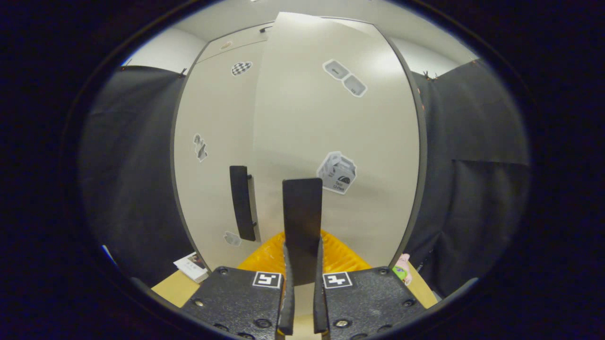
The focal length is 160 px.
What depth would a depth sensor at the camera report for pixel (x=200, y=101) in cm? Leave out the unit.
Answer:
17.5
What's the distance to pixel (x=173, y=179) from the camera position in cm? Leave out the unit.
Answer:
20.1
Is pixel (x=328, y=253) less than 5 cm away from where the picture was taken? Yes or no?
Answer:
no
Give me the range from the camera to pixel (x=403, y=80). [cm] Leave out the unit.
Answer:
13.3
